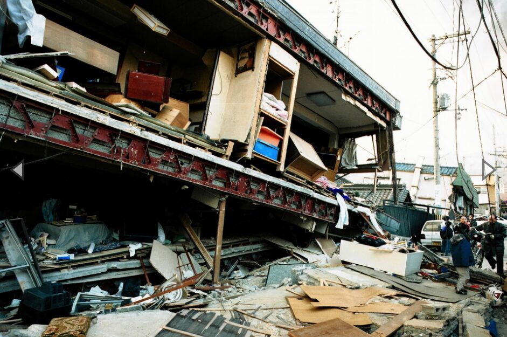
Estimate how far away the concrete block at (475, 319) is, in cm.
488.7
